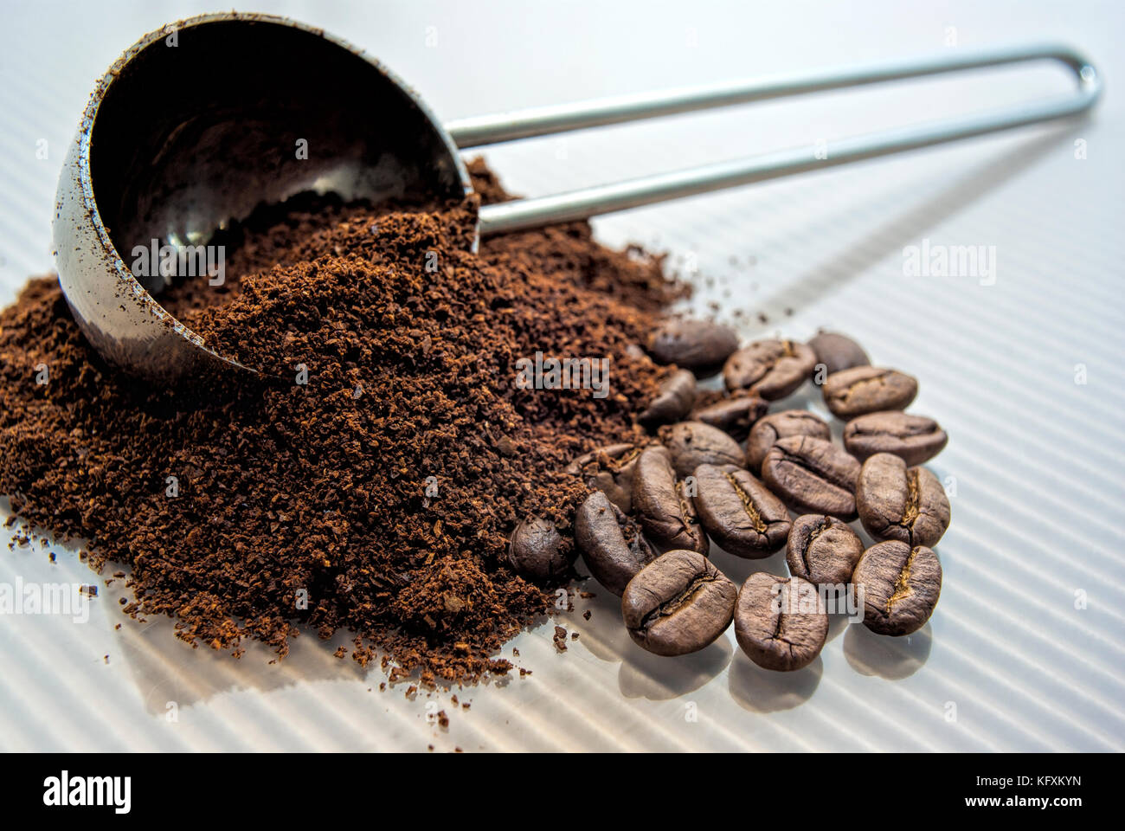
The distance between the lens and the roasted coffee bean @ <678, 603> is 13.5 cm.
Measured from the camera, the metal coffee scoop @ <377, 146> is 16.1 cm away.
In this image, the depth of the dark metal rim of scoop @ <98, 241> is roughly 13.5 cm.
The Euclidean distance from the dark metal rim of scoop @ <98, 241> to the metal coffee scoop @ <377, 146> measures 3.9 cm.
Pixel <77, 183> appears at a camera distance of 13.7 cm.
Seen from the camera, the scoop handle lies at a depth of 17.6 cm.
